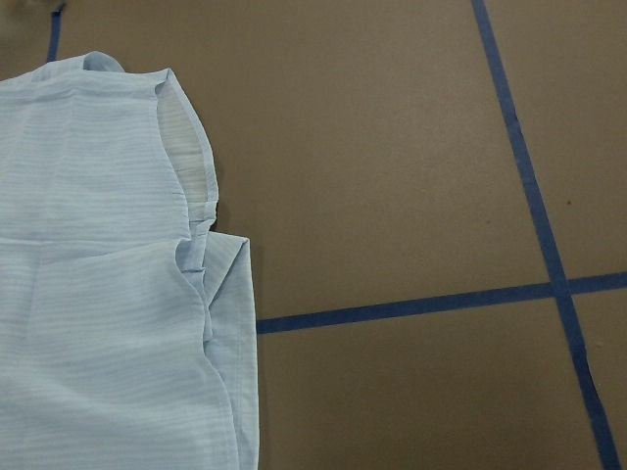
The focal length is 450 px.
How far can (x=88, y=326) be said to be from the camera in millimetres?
334

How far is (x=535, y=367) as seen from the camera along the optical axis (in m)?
0.275

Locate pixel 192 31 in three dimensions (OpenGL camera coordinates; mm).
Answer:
(-115, 189, -425)

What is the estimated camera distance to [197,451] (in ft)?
0.945

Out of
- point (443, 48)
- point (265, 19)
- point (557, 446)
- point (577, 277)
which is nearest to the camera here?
point (557, 446)

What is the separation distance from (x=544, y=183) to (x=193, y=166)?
26.6cm

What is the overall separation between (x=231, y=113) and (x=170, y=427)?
0.247 meters

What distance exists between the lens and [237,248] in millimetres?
331

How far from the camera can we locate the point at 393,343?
0.963ft

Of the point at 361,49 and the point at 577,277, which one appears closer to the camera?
the point at 577,277

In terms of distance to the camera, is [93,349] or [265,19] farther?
[265,19]

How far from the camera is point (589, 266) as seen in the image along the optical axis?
0.291 meters

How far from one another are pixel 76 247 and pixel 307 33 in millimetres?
265

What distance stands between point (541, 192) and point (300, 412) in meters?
0.220

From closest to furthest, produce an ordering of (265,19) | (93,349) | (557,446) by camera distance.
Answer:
(557,446)
(93,349)
(265,19)

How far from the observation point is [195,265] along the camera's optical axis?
13.06 inches

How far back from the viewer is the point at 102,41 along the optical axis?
0.441 metres

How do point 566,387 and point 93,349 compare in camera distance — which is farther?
point 93,349

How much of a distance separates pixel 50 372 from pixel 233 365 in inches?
5.43

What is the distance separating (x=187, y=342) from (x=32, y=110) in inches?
11.10

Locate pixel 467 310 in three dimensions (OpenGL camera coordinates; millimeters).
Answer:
(99, -50, -294)

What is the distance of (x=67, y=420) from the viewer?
0.309 meters

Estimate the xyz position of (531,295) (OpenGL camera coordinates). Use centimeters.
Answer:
(13.9, -4.0, -29.1)
